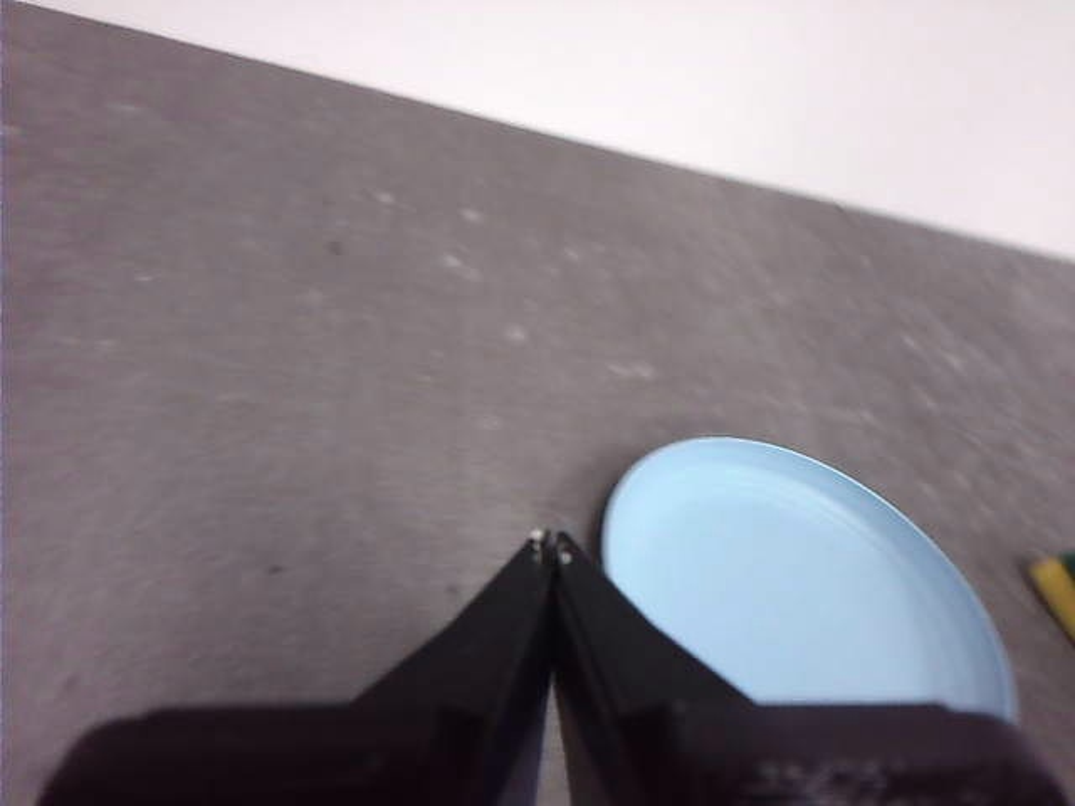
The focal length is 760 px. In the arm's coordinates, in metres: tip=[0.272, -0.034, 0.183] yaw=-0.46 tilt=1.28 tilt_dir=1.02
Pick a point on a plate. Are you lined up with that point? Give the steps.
Plate: at (807, 580)
Spot straight below the gripper: below the picture
Offset right in the picture ≈ 0.186 m
Offset up in the picture ≈ 0.165 m
Picture right, in the arm's axes = (cos(yaw), sin(yaw)) = (cos(-0.46), sin(-0.46)) = (0.896, -0.444)
Picture up, in the arm's axes = (-sin(yaw), cos(yaw)) = (0.444, 0.896)
Move = offset right × picture right + offset up × picture up = 0.186 × (0.896, -0.444) + 0.165 × (0.444, 0.896) = (0.240, 0.065) m
Target = tip + move = (0.272, -0.034) + (0.240, 0.065) = (0.512, 0.031) m
Distance to move = √(0.240² + 0.065²) = 0.249 m
Lined up (within 0.02 m)? 0.249 ≥ 0.02, so no
